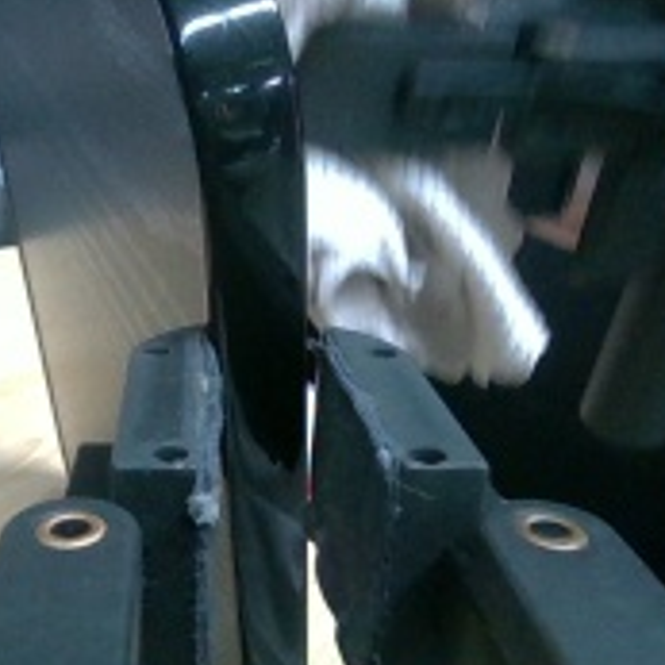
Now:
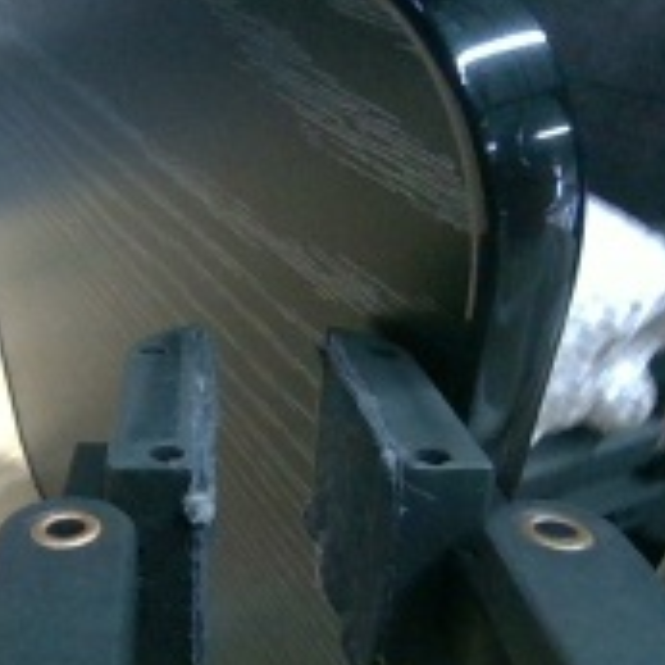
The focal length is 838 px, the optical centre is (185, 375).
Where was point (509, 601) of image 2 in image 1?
on the gripper
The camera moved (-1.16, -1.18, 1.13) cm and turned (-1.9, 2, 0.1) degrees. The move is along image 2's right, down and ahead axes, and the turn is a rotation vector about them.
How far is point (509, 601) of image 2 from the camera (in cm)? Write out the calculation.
Same point in image 1: it moves with the camera, so can't triangulate
Depth ≈ 6.4 cm
